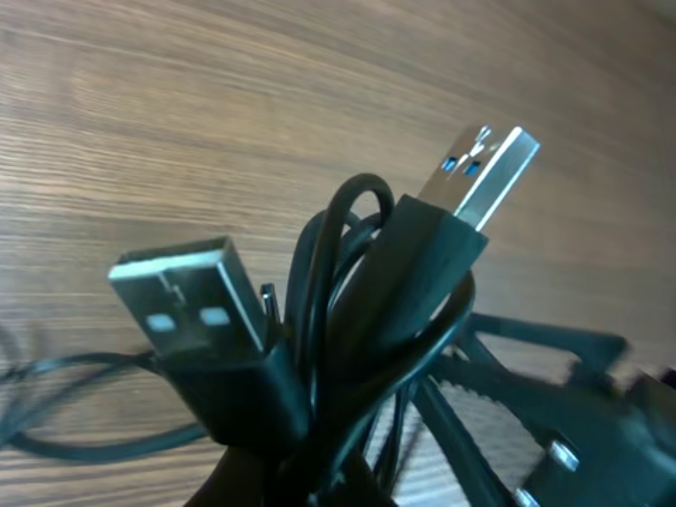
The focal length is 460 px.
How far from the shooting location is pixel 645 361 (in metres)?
0.56

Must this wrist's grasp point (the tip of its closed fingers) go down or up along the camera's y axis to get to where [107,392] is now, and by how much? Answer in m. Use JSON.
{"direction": "down", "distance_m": 0.044}

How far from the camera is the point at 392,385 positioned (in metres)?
0.09

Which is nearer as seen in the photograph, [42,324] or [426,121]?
[42,324]

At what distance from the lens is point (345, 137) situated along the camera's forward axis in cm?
36.4

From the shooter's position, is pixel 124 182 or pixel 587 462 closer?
pixel 587 462

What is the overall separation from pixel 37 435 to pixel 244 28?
0.961 ft

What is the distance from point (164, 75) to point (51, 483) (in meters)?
0.25

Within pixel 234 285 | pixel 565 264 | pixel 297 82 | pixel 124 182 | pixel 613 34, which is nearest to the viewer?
pixel 234 285

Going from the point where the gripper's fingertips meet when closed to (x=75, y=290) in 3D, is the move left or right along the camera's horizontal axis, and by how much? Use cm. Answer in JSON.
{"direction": "left", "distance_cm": 13.8}

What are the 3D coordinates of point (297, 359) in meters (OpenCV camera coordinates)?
(-0.008, 0.020, 0.086)

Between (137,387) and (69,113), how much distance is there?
166 mm

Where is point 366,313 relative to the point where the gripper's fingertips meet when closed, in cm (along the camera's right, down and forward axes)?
(1.5, -2.1, 0.3)

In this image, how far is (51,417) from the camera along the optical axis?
0.23 meters

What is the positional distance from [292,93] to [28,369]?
25.1cm

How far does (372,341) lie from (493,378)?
0.295ft

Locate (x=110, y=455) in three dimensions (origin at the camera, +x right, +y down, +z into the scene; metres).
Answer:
(-0.127, 0.113, 0.242)

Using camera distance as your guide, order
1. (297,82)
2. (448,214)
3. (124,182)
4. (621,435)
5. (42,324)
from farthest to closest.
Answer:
(297,82)
(124,182)
(42,324)
(621,435)
(448,214)

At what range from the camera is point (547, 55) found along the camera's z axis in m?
0.54

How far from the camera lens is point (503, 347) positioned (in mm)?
430

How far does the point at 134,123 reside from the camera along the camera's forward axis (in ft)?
0.90

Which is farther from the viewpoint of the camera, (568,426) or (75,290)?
(75,290)

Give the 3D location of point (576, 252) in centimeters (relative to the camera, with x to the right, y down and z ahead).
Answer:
(25.7, -0.1, 51.6)

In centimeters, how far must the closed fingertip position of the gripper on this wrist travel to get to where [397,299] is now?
3.3

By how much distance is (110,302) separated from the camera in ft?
0.83

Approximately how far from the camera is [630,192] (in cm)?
59.8

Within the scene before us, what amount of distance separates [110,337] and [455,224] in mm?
223
